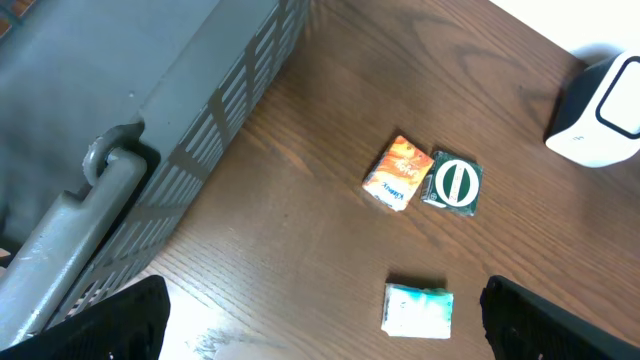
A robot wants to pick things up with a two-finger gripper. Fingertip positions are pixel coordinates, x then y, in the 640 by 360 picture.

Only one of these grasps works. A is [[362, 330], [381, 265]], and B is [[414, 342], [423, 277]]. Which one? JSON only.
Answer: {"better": "B", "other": "slips"}

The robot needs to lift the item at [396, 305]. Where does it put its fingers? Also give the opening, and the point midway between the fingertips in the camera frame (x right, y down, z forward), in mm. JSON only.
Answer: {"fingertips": [[409, 340], [413, 276]], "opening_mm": 73, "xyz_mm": [103, 148, 377]}

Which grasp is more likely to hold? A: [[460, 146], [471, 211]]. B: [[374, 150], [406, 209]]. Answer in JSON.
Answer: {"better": "B", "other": "off_balance"}

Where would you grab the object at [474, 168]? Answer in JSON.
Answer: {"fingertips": [[413, 207], [429, 143]]}

